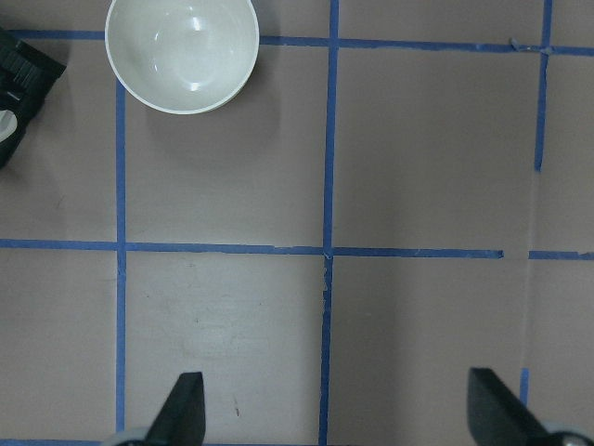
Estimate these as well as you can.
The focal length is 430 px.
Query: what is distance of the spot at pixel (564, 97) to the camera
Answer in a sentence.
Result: The spot at pixel (564, 97) lies at roughly 49.9 centimetres from the camera.
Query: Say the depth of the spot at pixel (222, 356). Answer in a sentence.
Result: The spot at pixel (222, 356) lies at roughly 51.2 centimetres from the camera.
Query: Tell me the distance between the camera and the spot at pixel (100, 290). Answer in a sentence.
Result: The depth of the spot at pixel (100, 290) is 50.5 centimetres.
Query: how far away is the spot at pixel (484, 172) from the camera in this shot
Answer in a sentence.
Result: The camera is separated from the spot at pixel (484, 172) by 50.2 centimetres.
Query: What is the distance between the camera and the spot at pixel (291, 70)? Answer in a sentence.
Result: The estimated depth of the spot at pixel (291, 70) from the camera is 49.4 centimetres.
